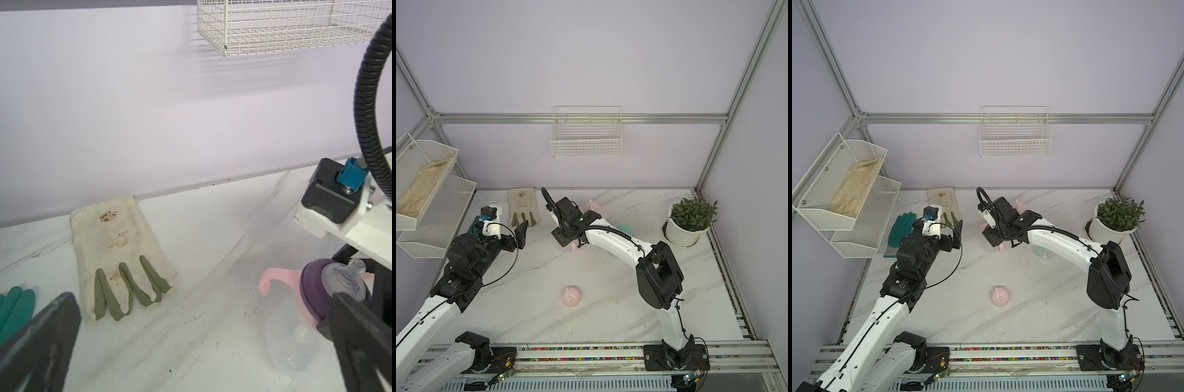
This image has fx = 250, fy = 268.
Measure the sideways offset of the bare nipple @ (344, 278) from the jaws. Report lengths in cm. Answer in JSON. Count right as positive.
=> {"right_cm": 13.4}
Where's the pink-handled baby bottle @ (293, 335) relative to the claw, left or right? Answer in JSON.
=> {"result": "right"}
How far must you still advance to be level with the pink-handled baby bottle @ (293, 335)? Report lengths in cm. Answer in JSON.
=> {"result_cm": 15.1}
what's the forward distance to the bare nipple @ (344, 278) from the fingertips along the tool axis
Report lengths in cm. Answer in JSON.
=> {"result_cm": 11.1}
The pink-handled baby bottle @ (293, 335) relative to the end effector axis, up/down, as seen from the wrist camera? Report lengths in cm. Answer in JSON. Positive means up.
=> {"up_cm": -27.1}
